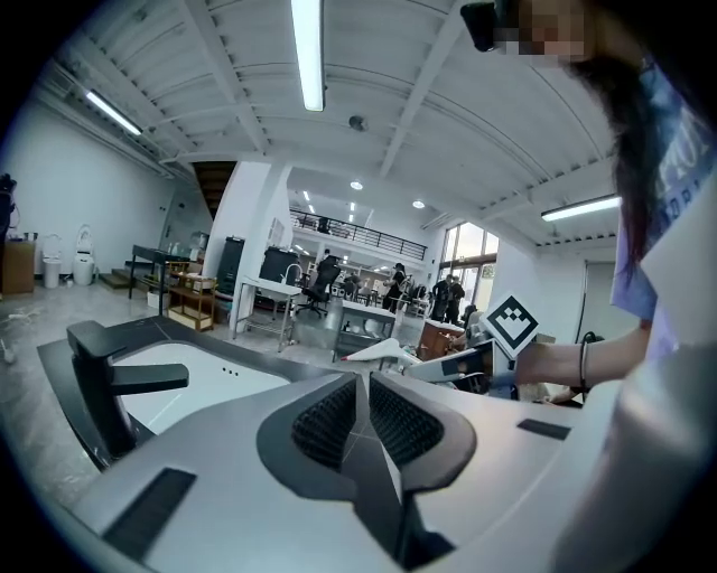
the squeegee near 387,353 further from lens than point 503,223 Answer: No.
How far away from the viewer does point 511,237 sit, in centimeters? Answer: 264.4 centimeters.
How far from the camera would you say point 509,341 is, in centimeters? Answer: 15.8 centimeters.
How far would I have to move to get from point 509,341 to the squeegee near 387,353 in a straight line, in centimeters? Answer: 19.0 centimeters.
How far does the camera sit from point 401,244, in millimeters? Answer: 5809 millimeters.
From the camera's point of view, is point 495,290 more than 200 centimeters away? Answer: Yes.
